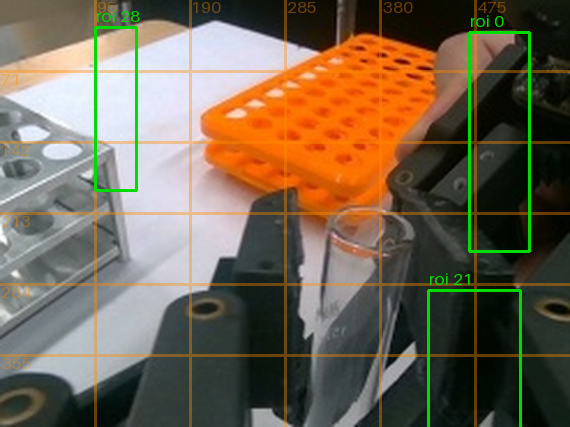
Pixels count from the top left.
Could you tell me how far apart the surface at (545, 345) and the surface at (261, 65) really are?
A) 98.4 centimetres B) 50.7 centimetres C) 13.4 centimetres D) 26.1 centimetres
B

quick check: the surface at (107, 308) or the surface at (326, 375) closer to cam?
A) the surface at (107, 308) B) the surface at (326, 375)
B

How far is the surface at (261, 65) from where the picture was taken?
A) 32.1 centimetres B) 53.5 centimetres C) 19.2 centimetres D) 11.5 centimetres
B

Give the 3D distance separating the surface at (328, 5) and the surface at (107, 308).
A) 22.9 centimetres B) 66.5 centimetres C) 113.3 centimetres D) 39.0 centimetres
C

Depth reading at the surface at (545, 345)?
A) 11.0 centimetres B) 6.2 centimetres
B

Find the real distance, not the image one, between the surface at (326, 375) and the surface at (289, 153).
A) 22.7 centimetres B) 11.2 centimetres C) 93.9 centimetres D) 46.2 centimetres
A

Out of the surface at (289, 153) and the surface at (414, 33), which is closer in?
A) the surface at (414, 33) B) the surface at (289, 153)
B

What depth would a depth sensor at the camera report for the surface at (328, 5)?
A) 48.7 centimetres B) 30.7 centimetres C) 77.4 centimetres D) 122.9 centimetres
D

